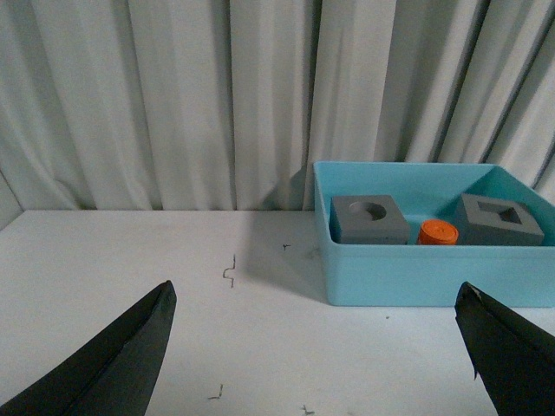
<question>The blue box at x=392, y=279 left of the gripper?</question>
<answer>nope</answer>
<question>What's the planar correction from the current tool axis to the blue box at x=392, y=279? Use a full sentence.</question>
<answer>It's 0.129 meters right and 0.204 meters down in the gripper's frame.</answer>
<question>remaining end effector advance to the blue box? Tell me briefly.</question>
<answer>About 0.239 meters, forward only.</answer>
